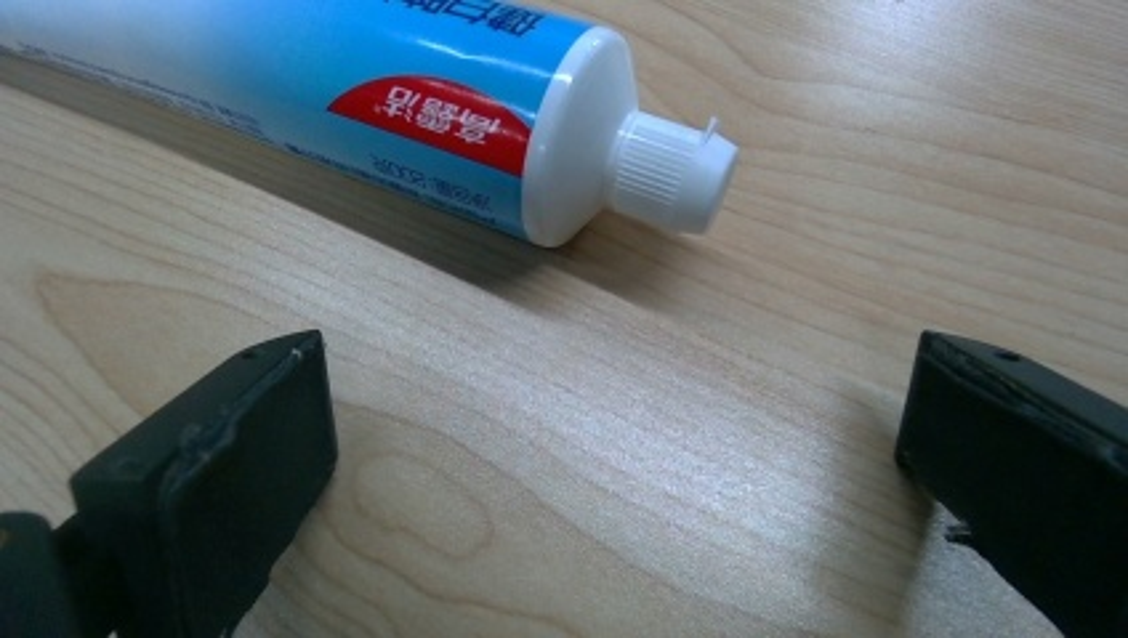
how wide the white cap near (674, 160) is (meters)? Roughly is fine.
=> 0.02m
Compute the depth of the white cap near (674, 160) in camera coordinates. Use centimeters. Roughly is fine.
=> 9cm
